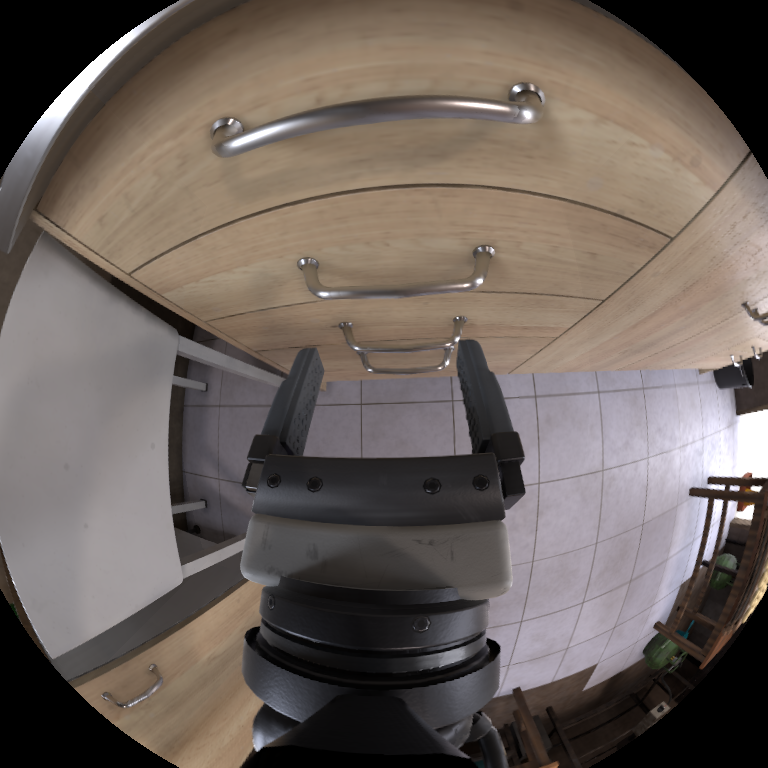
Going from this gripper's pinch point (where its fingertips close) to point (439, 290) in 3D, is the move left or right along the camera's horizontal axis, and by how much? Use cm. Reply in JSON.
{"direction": "right", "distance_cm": 4.2}

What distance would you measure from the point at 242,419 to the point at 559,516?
4.027 ft

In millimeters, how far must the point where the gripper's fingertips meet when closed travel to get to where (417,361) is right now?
425

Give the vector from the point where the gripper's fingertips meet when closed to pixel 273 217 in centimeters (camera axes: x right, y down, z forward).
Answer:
(-8.4, -10.9, 2.6)

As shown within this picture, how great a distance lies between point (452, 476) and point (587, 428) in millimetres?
1006

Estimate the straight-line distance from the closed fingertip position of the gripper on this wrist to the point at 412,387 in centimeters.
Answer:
72.8

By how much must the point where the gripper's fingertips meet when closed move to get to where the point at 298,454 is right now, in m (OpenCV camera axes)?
(-0.036, 0.043, -0.030)

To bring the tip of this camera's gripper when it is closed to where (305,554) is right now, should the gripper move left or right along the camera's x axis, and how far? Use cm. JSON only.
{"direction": "left", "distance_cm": 2.1}

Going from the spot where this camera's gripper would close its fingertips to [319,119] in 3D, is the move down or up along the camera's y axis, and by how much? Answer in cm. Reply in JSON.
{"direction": "up", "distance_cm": 8.4}

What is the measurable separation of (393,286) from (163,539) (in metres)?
0.53

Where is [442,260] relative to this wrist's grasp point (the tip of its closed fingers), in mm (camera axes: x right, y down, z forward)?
(52, -99, 89)

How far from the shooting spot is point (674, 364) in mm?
520

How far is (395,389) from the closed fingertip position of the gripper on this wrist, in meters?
0.73

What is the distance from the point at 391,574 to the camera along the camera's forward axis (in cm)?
4.8

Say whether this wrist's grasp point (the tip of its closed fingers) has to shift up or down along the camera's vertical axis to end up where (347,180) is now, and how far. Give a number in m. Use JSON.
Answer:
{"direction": "up", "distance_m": 0.115}

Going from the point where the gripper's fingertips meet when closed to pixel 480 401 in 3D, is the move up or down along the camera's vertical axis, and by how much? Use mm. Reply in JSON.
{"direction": "down", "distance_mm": 21}

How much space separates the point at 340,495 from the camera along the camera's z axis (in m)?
0.06

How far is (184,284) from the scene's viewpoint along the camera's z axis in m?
0.21

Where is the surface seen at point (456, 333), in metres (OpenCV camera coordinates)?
(0.096, -0.067, 0.334)

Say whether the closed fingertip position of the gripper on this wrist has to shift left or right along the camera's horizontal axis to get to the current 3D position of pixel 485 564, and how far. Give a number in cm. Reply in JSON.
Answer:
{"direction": "right", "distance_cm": 2.1}
